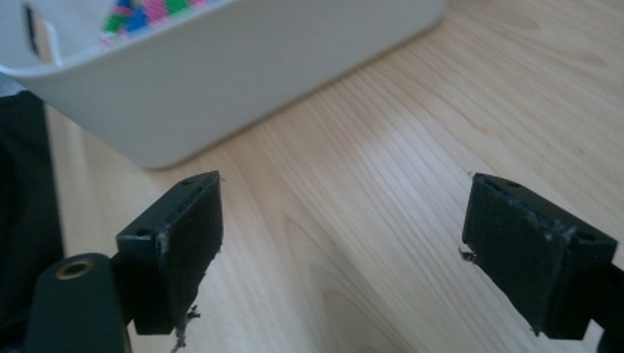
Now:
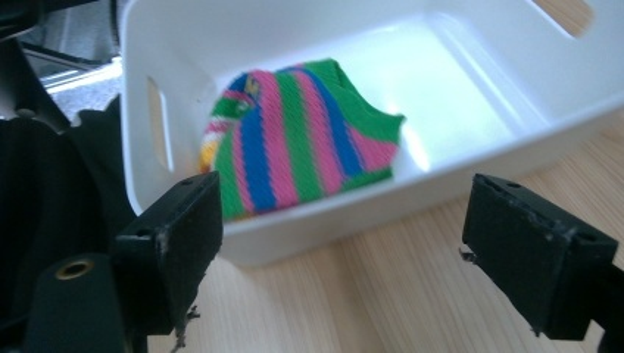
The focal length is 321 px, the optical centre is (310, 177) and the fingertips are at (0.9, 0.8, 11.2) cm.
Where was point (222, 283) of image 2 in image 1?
[127, 191]
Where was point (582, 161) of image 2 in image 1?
[461, 21]
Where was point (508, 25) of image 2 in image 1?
out of view
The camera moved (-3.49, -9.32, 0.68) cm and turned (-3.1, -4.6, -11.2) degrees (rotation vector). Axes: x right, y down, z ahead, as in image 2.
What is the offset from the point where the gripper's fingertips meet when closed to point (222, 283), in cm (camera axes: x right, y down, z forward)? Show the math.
Same point in image 1: (127, 191)
Lens distortion: small
With the camera's turn undone = (127, 191) rotated by (3.1, 4.6, 11.2) degrees = (162, 142)
Parallax in y = 142 - 283 = -141 px
Pixels from centre = 142 - 177 = -35 px
Depth = (focal length · move down - pixels from centre · move ahead) / parallax = (321 · (-9.32) - (-35) · 0.68) / (-141) = (-2991.72 - (-23.8)) / (-141) = -2967.92 / (-141) = 21.0 cm
Right of the camera = (x - centre x) · depth / focal length = (222 - 310) · 21.0 / 321 = -5.8 cm
Down from the camera = (y - centre y) · depth / focal length = (283 - 177) · 21.0 / 321 = 6.9 cm
Offset = (right, down, depth) - fingertips = (-5.8, 6.9, 21.0) - (0.9, 0.8, 11.2) = (-6.7, 6.1, 9.8) cm
Between the fingers? no
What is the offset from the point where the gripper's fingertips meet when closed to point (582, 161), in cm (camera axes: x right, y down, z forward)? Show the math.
Same point in image 1: (461, 21)
Lens distortion: small
With the camera's turn undone = (461, 21) rotated by (3.1, 4.6, 11.2) degrees = (530, 29)
Parallax in y = 29 - 161 = -132 px
Pixels from centre = 29 - 177 = -148 px
Depth = (focal length · move down - pixels from centre · move ahead) / parallax = (321 · (-9.32) - (-148) · 0.68) / (-132) = (-2991.72 - (-100.64)) / (-132) = -2891.08 / (-132) = 21.9 cm
Right of the camera ≈ 18.8 cm
Down from the camera ≈ -1.1 cm
Offset = (right, down, depth) - fingertips = (18.8, -1.1, 21.9) - (0.9, 0.8, 11.2) = (17.9, -1.9, 10.7) cm
Between the fingers? no
